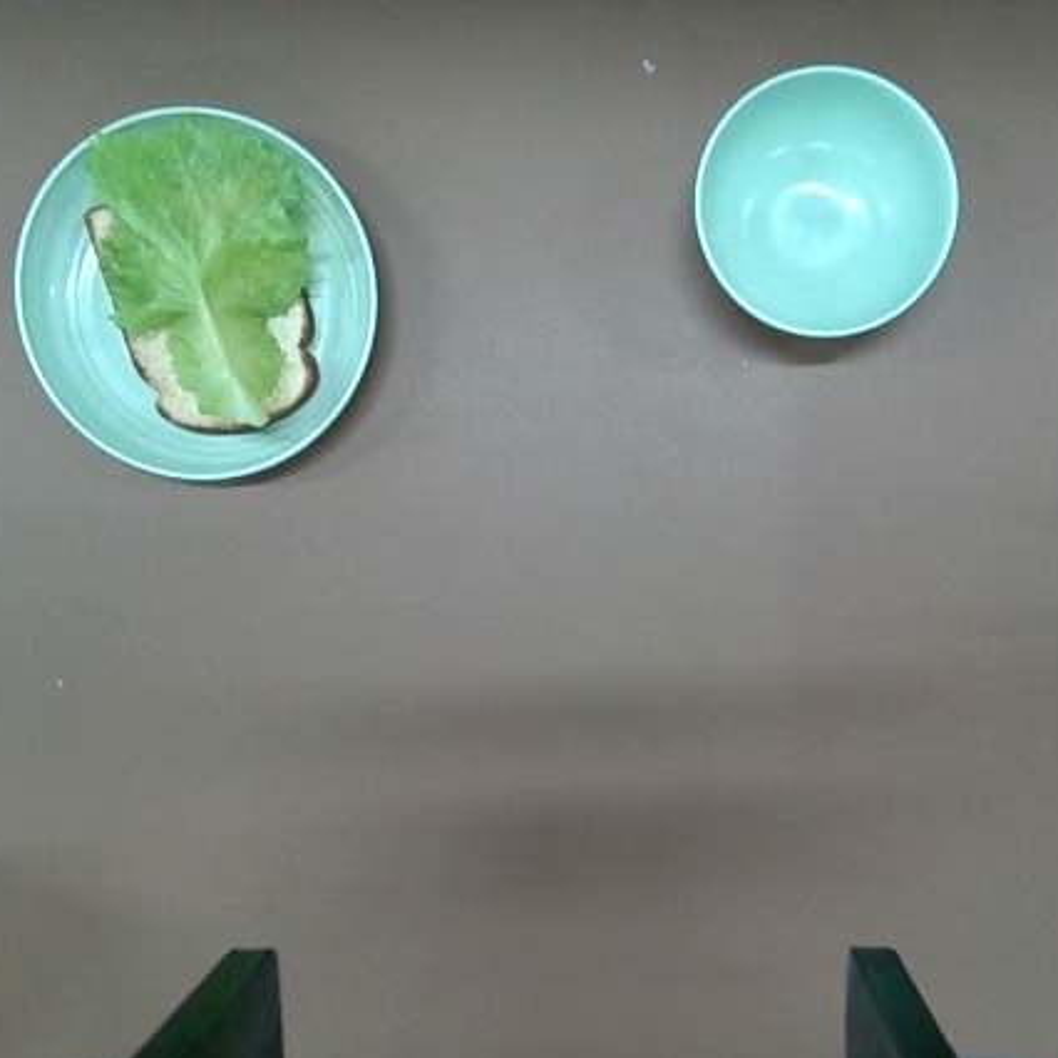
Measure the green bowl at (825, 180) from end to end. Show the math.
True size ≈ 13.8 cm
Opposite edges: (827, 65), (827, 336)
Size in the image = 336 - 65 = 271 px
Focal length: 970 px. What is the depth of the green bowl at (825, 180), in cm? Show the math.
Distance = focal length * true size / size in the image = 970 * 13.8 / 271 = 49.4 cm
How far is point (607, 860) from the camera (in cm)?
57.8
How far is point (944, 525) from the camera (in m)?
0.558
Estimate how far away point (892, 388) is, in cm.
55.1
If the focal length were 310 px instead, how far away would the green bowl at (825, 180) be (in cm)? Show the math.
Distance = focal length * true size / size in the image = 310 * 13.8 / 271 = 15.8 cm
